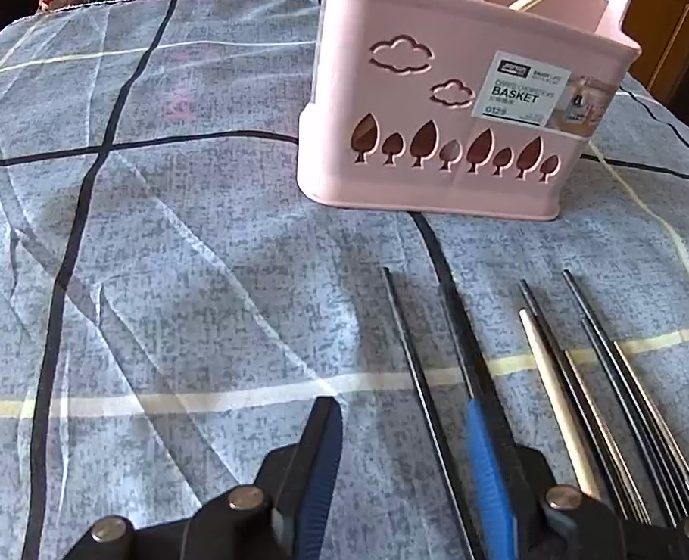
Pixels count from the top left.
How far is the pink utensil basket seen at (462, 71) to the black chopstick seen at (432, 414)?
From the pink utensil basket seen at (462, 71) to the black chopstick seen at (432, 414) it is 135 mm.

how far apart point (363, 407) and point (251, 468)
The straight-line distance between point (363, 407) and point (251, 468) is 43 mm.

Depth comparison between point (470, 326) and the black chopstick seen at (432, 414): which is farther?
Of point (470, 326) and the black chopstick seen at (432, 414), the one sitting further away is point (470, 326).

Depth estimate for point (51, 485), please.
Along the camera's viewing axis, point (51, 485) is 117 mm out.

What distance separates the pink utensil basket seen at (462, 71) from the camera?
From the lens, the pink utensil basket seen at (462, 71) is about 174 mm away.

